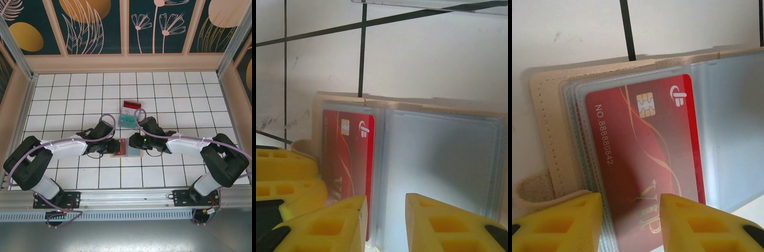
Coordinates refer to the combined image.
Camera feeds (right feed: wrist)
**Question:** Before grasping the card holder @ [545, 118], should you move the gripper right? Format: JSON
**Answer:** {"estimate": false}

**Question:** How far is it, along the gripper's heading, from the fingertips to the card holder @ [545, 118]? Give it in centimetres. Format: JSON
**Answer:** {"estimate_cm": 0.9}

